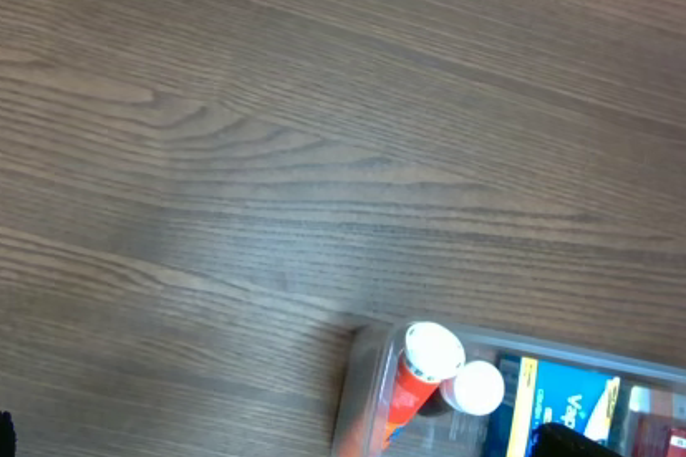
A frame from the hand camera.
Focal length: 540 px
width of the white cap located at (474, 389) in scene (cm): 3.1
